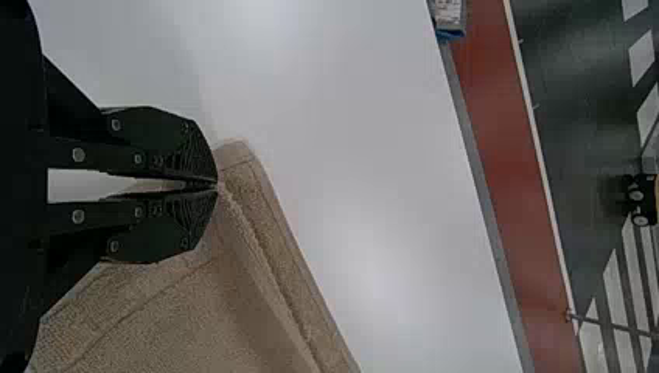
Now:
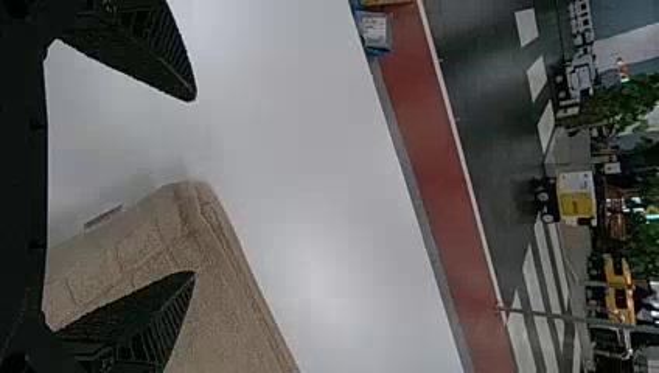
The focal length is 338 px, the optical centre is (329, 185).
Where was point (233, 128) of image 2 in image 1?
[299, 131]
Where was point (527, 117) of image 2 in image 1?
[624, 103]
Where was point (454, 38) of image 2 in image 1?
[539, 14]
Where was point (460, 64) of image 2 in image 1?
[545, 43]
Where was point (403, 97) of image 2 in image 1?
[475, 82]
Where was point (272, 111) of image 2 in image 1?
[338, 112]
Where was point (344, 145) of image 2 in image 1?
[411, 146]
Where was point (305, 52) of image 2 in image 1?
[375, 48]
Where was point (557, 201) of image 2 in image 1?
[654, 201]
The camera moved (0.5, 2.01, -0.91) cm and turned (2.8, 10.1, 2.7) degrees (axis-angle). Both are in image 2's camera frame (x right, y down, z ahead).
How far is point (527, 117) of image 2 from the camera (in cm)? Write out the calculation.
In image 1: (624, 103)
Lens distortion: small
Without the rotation = (624, 103) rotated by (-2.8, -10.1, -2.7) degrees = (527, 118)
Parallax in y = 118 − 117 = 1 px, too small to triangulate
Estimated depth ≈ 511.3 cm
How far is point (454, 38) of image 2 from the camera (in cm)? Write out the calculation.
In image 1: (539, 14)
Lens distortion: small
Without the rotation = (539, 14) rotated by (-2.8, -10.1, -2.7) degrees = (454, 40)
Parallax in y = 40 − 38 = 2 px, too small to triangulate
Estimated depth ≈ 309.0 cm
